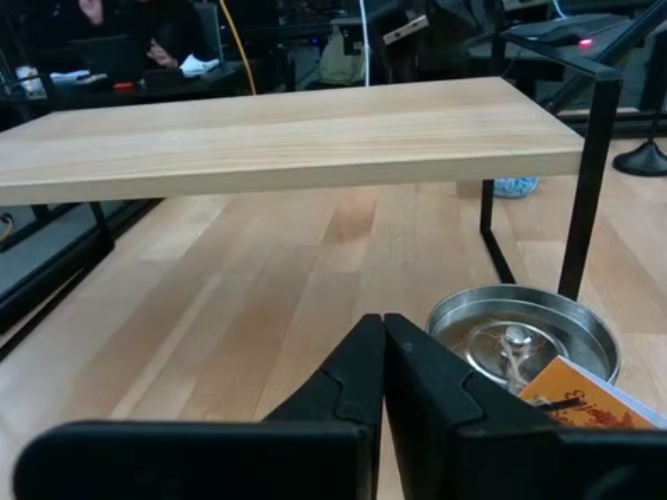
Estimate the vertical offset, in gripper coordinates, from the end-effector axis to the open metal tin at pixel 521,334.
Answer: Down by 47 mm.
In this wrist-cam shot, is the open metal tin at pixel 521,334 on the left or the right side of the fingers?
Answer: Right.
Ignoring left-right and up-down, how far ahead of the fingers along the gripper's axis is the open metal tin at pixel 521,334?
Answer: Approximately 81 mm.
